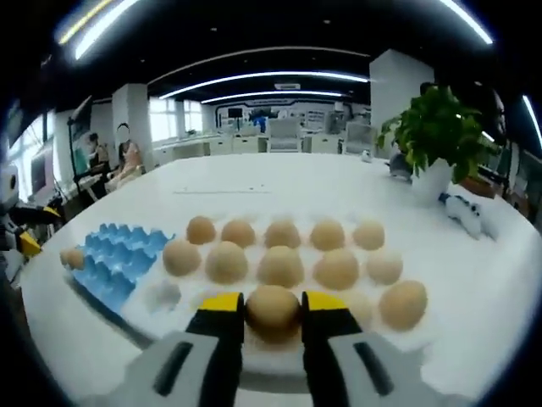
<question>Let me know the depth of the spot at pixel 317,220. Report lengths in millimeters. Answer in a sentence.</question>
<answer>The spot at pixel 317,220 is at a depth of 300 mm.</answer>
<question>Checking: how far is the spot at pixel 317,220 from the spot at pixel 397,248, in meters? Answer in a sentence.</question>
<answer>The spot at pixel 317,220 and the spot at pixel 397,248 sit about 0.145 m from each other.</answer>
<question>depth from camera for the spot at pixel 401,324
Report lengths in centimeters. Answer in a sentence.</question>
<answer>The spot at pixel 401,324 sits 9.2 cm from the camera.</answer>
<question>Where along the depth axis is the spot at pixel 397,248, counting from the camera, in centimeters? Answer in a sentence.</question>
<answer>From the viewpoint of this photo, the spot at pixel 397,248 is 21.2 cm away.</answer>
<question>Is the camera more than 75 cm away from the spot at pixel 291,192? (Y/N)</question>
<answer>N</answer>
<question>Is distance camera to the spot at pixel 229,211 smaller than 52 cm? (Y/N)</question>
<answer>Y</answer>
